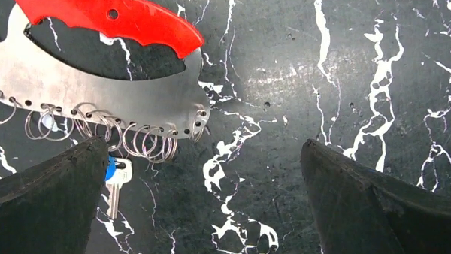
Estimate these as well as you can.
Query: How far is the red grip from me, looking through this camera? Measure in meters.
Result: 0.202 m
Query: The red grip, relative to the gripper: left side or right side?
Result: left
